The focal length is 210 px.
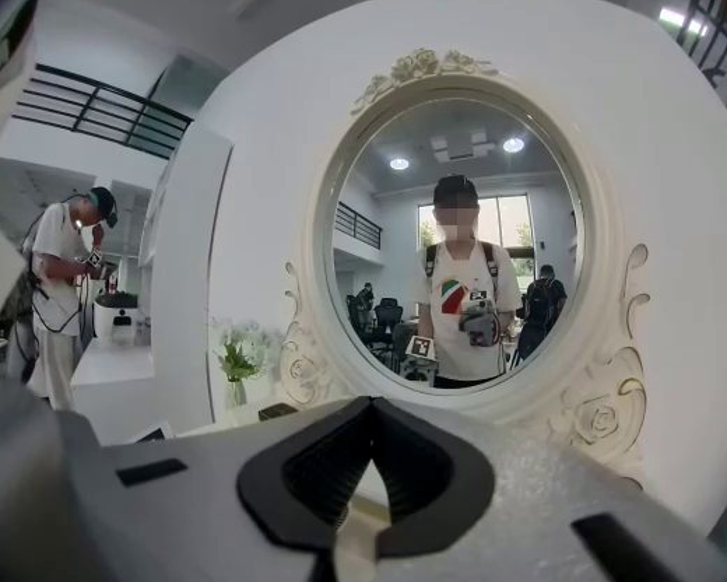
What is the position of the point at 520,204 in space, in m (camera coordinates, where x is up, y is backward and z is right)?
(0.132, -0.261, 0.237)

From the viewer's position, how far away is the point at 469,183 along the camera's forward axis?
307 mm

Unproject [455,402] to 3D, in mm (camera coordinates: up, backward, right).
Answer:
(-161, -267, 132)

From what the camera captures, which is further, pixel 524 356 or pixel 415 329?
pixel 415 329

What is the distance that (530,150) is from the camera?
0.249 metres

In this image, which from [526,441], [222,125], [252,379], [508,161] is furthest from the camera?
[222,125]

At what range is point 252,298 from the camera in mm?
571

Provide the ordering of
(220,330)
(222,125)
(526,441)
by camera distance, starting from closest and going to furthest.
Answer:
(526,441) < (220,330) < (222,125)

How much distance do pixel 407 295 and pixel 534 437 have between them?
0.949ft

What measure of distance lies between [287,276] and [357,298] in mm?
172

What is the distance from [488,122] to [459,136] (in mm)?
61

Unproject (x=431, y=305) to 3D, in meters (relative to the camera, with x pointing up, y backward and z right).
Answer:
(-0.023, -0.327, 0.109)

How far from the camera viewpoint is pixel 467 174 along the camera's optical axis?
0.309m

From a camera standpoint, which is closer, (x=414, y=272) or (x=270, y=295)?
(x=414, y=272)

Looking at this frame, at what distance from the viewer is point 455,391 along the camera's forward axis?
0.952 feet

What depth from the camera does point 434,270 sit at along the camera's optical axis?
1.082 ft

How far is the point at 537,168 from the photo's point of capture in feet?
0.803

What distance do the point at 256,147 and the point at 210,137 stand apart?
0.402 m

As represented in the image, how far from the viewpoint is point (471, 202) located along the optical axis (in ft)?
0.995

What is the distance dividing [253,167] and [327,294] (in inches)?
25.41

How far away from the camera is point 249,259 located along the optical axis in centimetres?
61.1

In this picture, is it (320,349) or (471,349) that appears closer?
(471,349)
